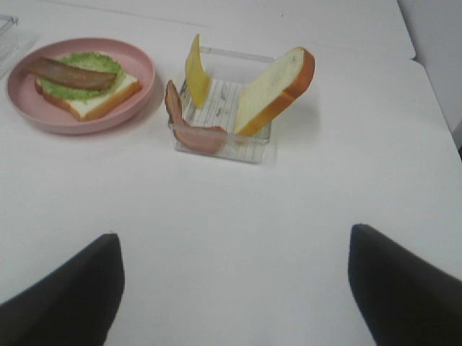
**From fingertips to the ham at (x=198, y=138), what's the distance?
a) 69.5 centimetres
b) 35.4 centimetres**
b

